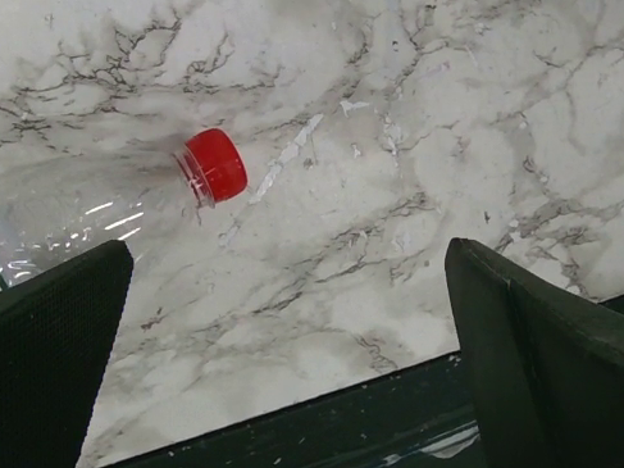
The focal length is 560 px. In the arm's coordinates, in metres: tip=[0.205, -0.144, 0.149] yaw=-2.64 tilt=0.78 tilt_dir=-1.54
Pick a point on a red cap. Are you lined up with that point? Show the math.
Red cap: at (215, 158)
Where the gripper would land if it went straight down: (198, 181)
Error right in the picture ≈ 0.008 m
Error up in the picture ≈ 0.010 m
Picture right, in the arm's axes = (cos(yaw), sin(yaw)) = (cos(-2.64), sin(-2.64)) = (-0.877, -0.481)
Picture up, in the arm's axes = (-sin(yaw), cos(yaw)) = (0.481, -0.877)
Move = error right × picture right + error up × picture up = 0.008 × (-0.877, -0.481) + 0.010 × (0.481, -0.877) = (-0.002, -0.013) m
Goal = tip + move = (0.205, -0.144) + (-0.002, -0.013) = (0.203, -0.157) m
Distance to move = √((-0.002)² + (-0.013)²) = 0.013 m
Lined up (within 0.02 m)? 0.013 < 0.02, so yes
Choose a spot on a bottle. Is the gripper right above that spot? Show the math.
Bottle: at (76, 203)
Where the gripper would land if it went straight down: (198, 181)
Error right in the picture ≈ -0.049 m
Error up in the picture ≈ -0.010 m
Picture right, in the arm's axes = (cos(yaw), sin(yaw)) = (cos(-2.64), sin(-2.64)) = (-0.877, -0.481)
Picture up, in the arm's axes = (-sin(yaw), cos(yaw)) = (0.481, -0.877)
Move = error right × picture right + error up × picture up = -0.049 × (-0.877, -0.481) + (-0.010) × (0.481, -0.877) = (0.038, 0.032) m
Goal = tip + move = (0.205, -0.144) + (0.038, 0.032) = (0.243, -0.112) m
Distance to move = √(0.038² + 0.032²) = 0.050 m
Lined up (within 0.02 m)? 0.050 ≥ 0.02, so no
